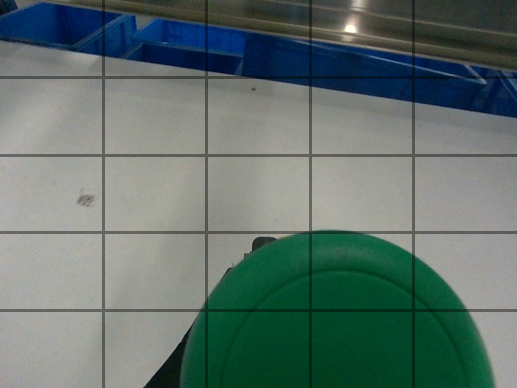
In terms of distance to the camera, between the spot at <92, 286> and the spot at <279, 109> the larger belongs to the spot at <279, 109>.
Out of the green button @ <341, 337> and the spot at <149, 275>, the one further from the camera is the spot at <149, 275>.
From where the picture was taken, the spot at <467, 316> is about 6.9cm away.
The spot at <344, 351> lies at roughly 6.2cm from the camera.
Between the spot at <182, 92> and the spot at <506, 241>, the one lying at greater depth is the spot at <182, 92>.
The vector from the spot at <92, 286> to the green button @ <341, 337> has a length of 25.7cm.
